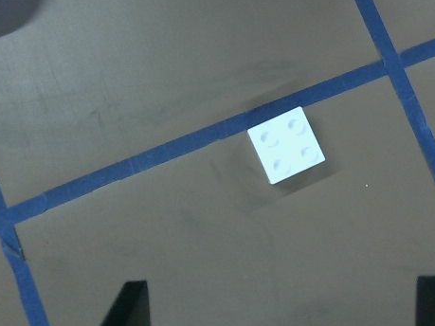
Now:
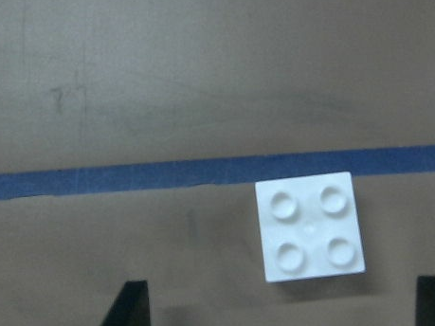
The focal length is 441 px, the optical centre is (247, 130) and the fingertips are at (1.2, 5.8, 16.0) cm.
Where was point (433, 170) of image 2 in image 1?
[350, 88]
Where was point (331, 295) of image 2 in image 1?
[310, 182]
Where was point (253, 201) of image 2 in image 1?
[249, 141]
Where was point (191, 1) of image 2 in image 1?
[163, 25]
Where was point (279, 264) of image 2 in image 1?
[276, 173]
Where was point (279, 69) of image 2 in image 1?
[236, 54]
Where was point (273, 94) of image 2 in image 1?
[238, 71]
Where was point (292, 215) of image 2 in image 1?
[275, 142]
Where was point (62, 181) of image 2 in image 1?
[122, 169]
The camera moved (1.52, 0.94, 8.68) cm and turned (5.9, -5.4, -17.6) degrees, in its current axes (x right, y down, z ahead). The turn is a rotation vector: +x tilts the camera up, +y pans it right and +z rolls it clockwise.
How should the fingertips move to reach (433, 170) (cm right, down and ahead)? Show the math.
Match in image 1: (350, 88)
Lens distortion: small
Corrected for the turn = (350, 88) rotated by (-5.9, 5.4, 17.6) degrees = (395, 173)
Disparity in x = 395 − 433 = -38 px
Pixels from centre = 395 − 247 = 148 px
Depth = (focal length × move right − pixels from centre × move ahead) ÷ disparity = (441 × 1.52 − 148 × 8.68) ÷ (-38) = (670.32 − 1284.64) ÷ (-38) = -614.32 ÷ (-38) = 16.2 cm
Right of the camera = (x − centre x) × depth ÷ focal length = (433 − 247) × 16.2 ÷ 441 = 6.8 cm
Down from the camera = (y − centre y) × depth ÷ focal length = (170 − 130) × 16.2 ÷ 441 = 1.5 cm
Offset = (right, down, depth) − fingertips = (6.8, 1.5, 16.2) − (1.2, 5.8, 16.0) = (5.6, -4.3, 0.2) cm
Would closing now pinch that exact spot? no
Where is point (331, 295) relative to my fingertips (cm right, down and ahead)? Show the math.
Match in image 1: (310, 182)
Lens distortion: small
Corrected for the turn = (310, 182) rotated by (-5.9, 5.4, 17.6) degrees = (328, 253)
Disparity in y = 253 − 295 = -42 px
Pixels from centre = 253 − 130 = 123 px
Depth = (focal length × move down − pixels from centre × move ahead) ÷ disparity = (441 × 0.94 − 123 × 8.68) ÷ (-42) = (414.54 − 1067.64) ÷ (-42) = -653.1 ÷ (-42) = 15.6 cm
Right of the camera = (x − centre x) × depth ÷ focal length = (331 − 247) × 15.6 ÷ 441 = 3.0 cm
Down from the camera = (y − centre y) × depth ÷ focal length = (295 − 130) × 15.6 ÷ 441 = 5.8 cm
Offset = (right, down, depth) − fingertips = (3.0, 5.8, 15.6) − (1.2, 5.8, 16.0) = (1.8, 0.0, -0.4) cm
Would closing now pinch that exact spot? yes
